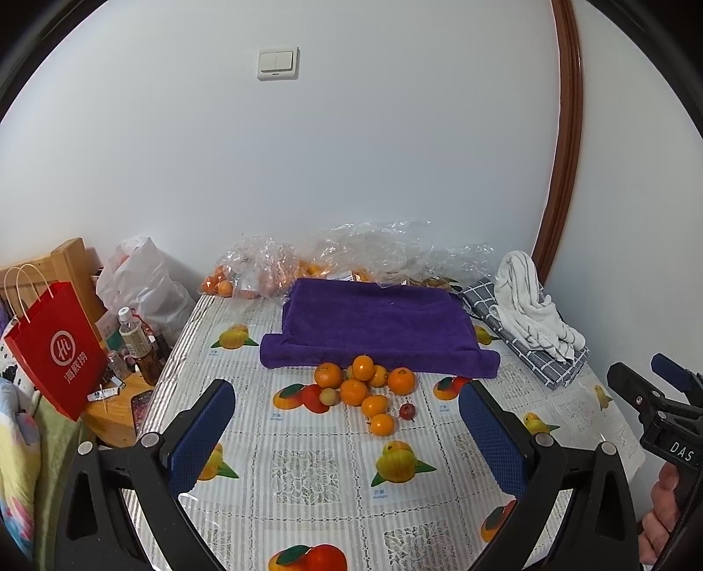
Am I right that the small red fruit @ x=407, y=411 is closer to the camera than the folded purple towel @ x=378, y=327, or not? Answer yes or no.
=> yes
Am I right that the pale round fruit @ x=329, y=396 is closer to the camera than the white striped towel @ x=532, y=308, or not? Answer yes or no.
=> yes
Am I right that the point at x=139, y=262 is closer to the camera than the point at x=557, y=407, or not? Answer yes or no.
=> no
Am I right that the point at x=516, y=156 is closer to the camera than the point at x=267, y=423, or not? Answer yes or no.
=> no
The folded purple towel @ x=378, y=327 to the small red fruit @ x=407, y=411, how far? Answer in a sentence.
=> I get 19.6 cm.
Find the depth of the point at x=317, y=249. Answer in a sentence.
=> The depth is 61.2 cm.
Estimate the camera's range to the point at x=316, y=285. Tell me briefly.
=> About 56.5 cm.
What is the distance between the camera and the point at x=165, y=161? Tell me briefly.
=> Around 47.7 cm.
